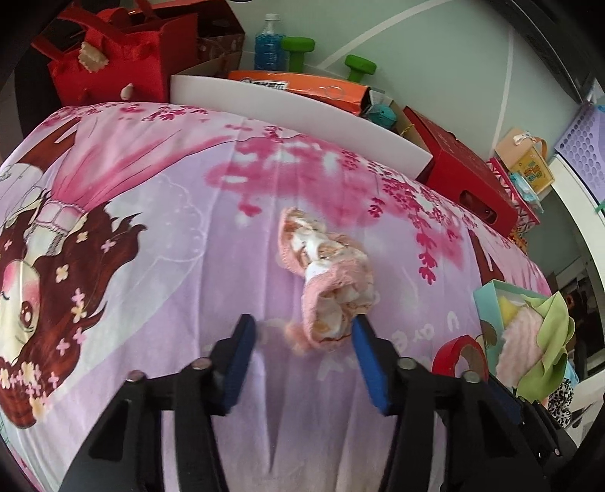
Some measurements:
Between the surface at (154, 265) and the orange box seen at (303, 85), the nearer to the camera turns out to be the surface at (154, 265).
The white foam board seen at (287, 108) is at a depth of 26 cm.
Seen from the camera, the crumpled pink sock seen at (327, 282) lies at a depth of 11 cm.
